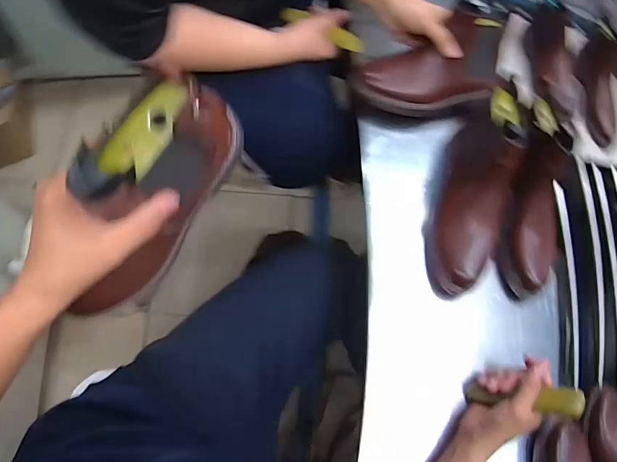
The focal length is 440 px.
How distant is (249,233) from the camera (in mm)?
1338

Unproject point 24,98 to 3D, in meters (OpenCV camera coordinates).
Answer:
(-0.996, -0.498, 1.302)

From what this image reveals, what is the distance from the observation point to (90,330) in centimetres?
112.4

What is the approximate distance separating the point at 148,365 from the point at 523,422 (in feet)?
1.53

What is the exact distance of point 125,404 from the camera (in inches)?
17.48

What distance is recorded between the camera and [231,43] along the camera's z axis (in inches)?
22.20

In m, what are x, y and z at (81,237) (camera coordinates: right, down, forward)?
(-0.160, 0.004, 0.284)

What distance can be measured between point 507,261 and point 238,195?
34.73 inches

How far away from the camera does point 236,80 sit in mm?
648

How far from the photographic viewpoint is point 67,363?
3.582 feet

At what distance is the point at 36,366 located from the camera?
0.95 metres

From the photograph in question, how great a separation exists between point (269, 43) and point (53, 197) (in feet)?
1.40

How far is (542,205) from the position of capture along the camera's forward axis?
0.56m

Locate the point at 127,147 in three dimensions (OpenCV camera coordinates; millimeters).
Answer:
(-119, -57, 274)

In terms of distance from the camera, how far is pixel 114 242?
29.9 cm
